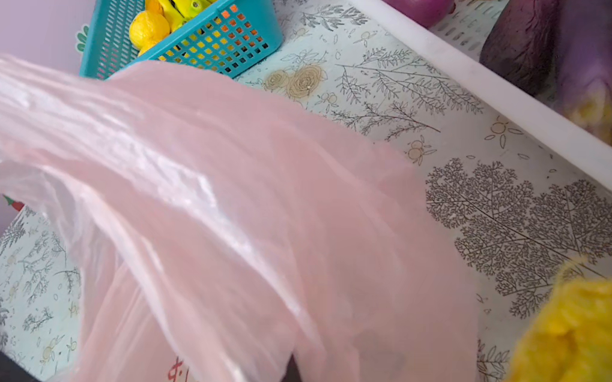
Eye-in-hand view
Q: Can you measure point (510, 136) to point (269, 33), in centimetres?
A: 26.6 centimeters
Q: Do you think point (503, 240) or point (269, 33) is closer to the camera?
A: Point (503, 240)
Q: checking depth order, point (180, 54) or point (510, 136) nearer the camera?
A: Point (510, 136)
